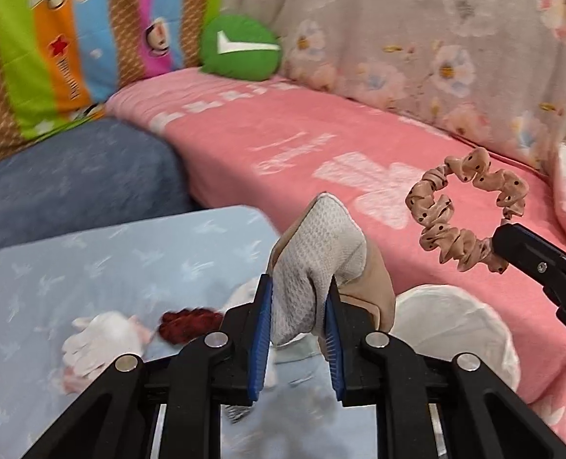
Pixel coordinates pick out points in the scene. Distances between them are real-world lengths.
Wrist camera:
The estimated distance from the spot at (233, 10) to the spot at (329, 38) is 18.3 inches.
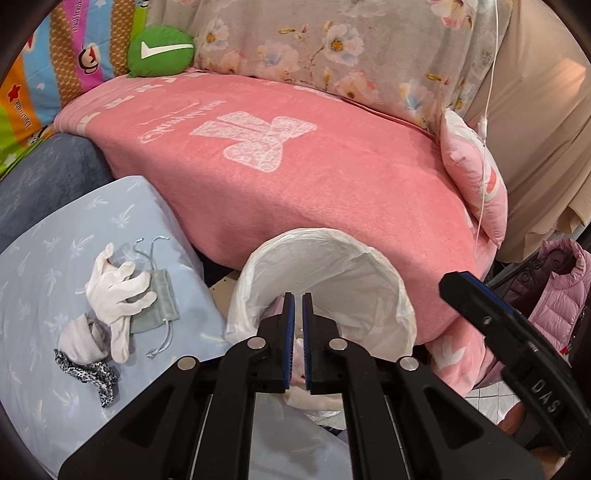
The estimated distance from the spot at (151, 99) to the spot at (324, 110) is 22.0 inches.
